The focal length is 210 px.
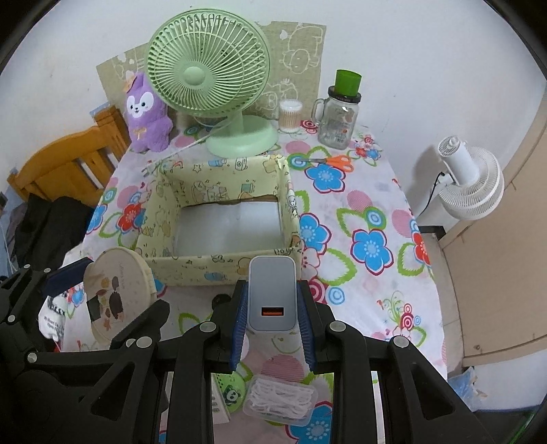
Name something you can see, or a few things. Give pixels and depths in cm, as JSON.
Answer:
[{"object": "grey USB charger", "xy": [271, 293], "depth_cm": 11.8}]

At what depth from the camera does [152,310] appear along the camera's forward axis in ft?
0.350

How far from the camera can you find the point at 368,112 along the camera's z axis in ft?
1.628

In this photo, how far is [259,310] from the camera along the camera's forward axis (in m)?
0.114

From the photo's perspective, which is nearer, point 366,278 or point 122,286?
point 122,286

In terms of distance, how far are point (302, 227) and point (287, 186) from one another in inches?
3.98

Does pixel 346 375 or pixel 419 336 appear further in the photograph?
pixel 419 336

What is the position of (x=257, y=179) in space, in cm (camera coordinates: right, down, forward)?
(-2.3, -8.3, 31.7)

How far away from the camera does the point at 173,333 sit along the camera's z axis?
0.844 ft

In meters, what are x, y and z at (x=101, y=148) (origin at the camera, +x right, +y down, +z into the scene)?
(-0.556, -0.280, 0.474)

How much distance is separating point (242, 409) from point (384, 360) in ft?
0.804

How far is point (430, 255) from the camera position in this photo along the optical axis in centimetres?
109.7

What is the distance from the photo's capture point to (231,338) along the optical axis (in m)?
0.071

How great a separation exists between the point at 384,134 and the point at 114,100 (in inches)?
33.15

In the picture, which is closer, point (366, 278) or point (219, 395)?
point (219, 395)

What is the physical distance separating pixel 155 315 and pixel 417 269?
1.253 ft

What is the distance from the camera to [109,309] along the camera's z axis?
4.42 inches

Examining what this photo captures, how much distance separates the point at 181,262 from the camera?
21.2 centimetres
